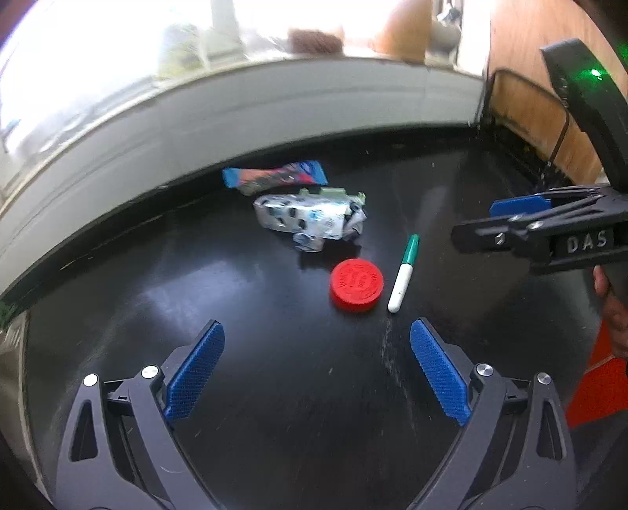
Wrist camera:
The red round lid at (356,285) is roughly 5.0 cm across.
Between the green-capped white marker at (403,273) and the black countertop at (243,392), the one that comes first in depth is the black countertop.
